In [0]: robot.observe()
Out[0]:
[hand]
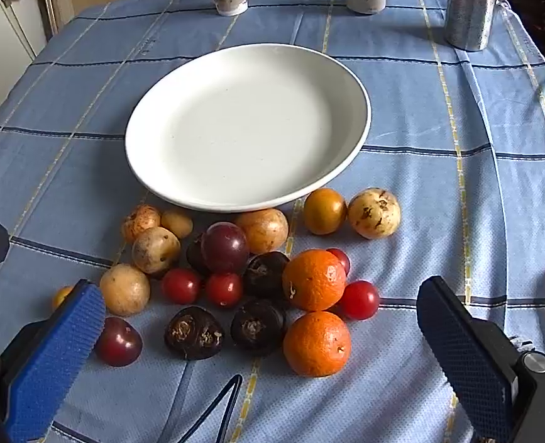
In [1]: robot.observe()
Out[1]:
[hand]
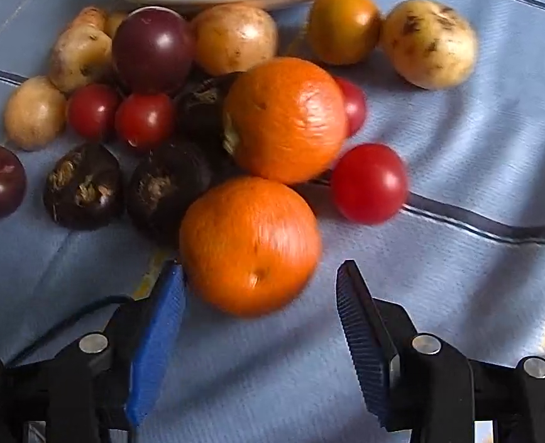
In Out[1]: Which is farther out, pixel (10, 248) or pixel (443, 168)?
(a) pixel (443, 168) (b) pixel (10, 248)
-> b
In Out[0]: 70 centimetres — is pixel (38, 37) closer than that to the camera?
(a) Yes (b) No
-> b
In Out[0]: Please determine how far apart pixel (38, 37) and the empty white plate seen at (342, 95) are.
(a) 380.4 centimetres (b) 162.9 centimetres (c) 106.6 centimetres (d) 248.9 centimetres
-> b
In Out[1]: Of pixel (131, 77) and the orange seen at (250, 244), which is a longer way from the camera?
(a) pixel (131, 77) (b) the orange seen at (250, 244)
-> a
